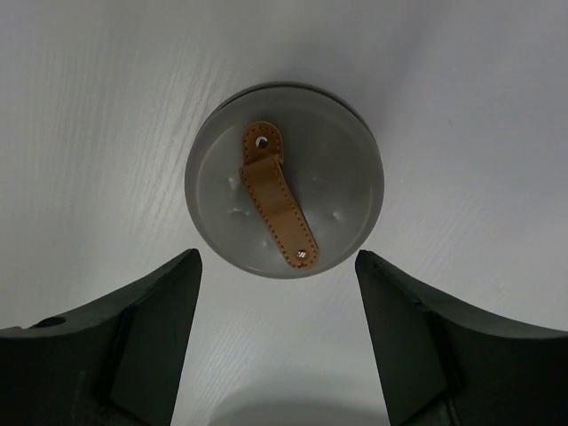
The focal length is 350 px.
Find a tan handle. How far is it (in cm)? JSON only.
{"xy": [263, 179], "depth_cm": 16.3}
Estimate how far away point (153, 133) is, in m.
0.19
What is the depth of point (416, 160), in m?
0.19
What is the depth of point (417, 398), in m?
0.09
